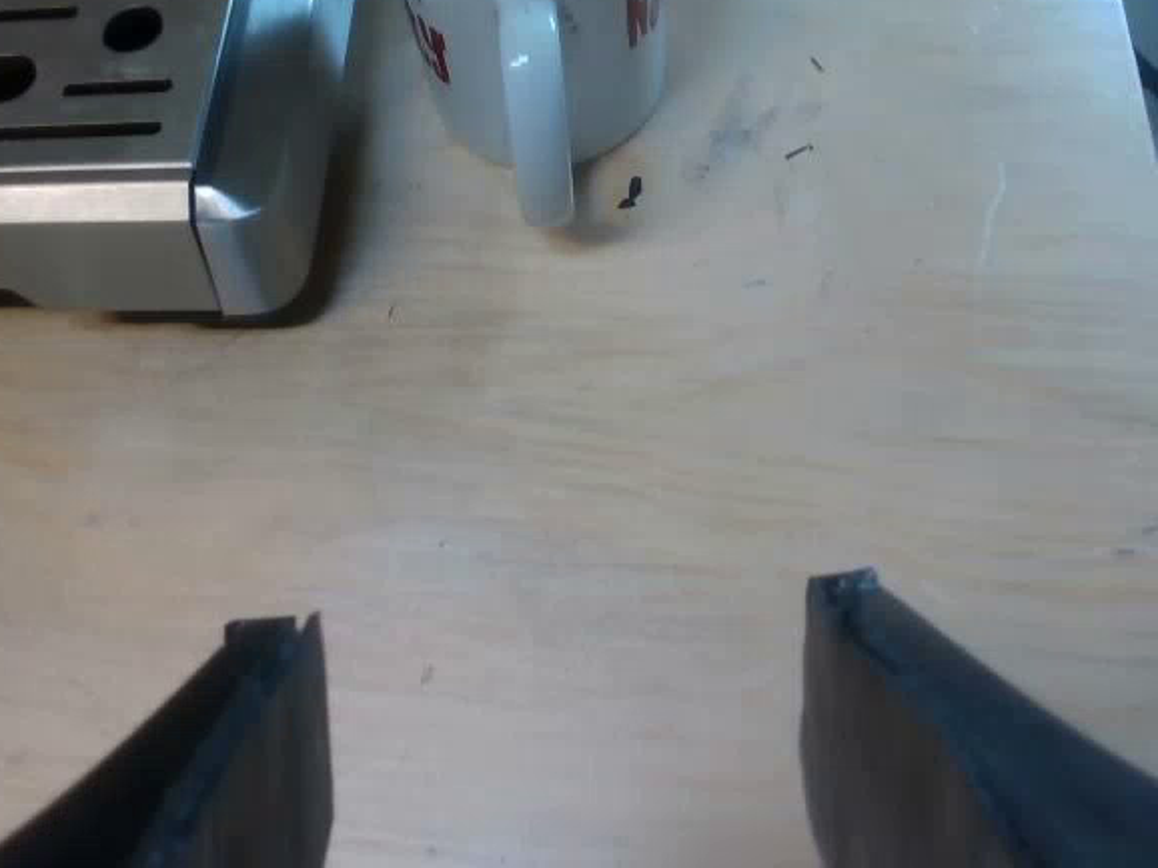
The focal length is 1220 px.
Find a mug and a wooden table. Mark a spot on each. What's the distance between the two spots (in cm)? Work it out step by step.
Mug: pixel (527, 27), depth: about 33.1 cm
Wooden table: pixel (678, 429), depth: about 36.3 cm
Offset in the image plane: about 11.8 cm
Depth offset = 36.3 - 33.1 = 3.2 cm
Straight-line distance = sqrt(offset in the image plane^2 + depth offset^2) = sqrt(11.8^2 + 3.2^2) = 12.2 cm
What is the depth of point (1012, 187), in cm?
39.0
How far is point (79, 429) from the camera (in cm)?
38.4
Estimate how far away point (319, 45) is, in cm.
39.0
